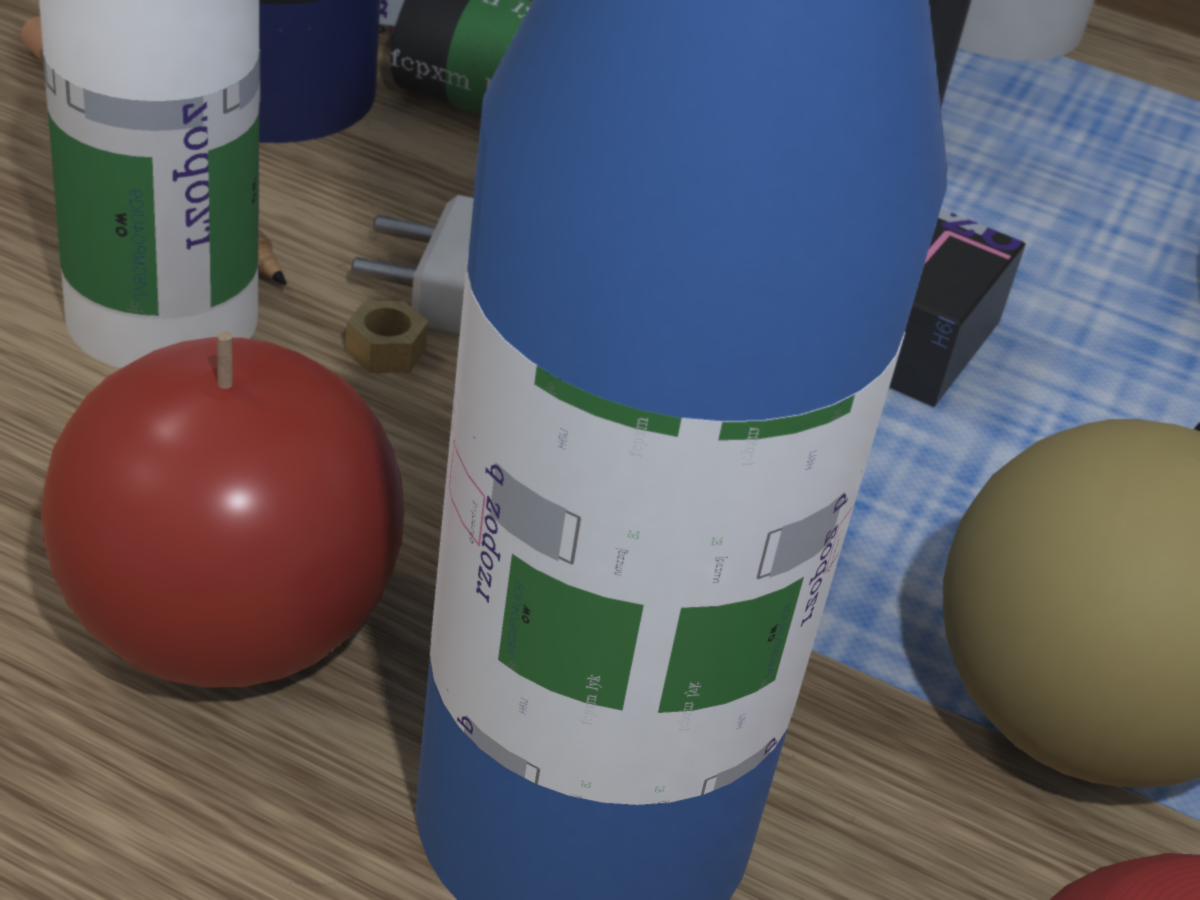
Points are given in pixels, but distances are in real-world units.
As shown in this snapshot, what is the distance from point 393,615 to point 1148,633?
0.141m

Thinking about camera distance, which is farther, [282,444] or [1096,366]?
[1096,366]

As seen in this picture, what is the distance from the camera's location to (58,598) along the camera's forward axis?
339 millimetres

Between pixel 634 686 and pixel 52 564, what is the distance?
11.4 cm

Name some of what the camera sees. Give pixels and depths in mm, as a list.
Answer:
- nut (386, 336): 400 mm

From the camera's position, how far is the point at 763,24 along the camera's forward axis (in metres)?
0.196

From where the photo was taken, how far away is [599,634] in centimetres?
24.6

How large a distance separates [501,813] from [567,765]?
0.020 meters

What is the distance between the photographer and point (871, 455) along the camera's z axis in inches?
15.85

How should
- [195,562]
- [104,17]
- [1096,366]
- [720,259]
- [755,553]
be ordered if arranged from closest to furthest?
1. [720,259]
2. [755,553]
3. [195,562]
4. [104,17]
5. [1096,366]

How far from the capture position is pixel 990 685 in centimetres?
31.4

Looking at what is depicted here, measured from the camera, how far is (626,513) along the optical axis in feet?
0.758

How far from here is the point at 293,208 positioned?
44.9 centimetres

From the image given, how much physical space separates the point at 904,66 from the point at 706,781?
0.115 m

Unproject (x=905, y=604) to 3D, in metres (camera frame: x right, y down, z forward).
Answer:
(0.063, 0.032, 0.367)

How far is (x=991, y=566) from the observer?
31.0cm

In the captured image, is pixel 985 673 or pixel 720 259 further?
pixel 985 673

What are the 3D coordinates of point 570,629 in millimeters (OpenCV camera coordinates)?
(-4, 25, 247)
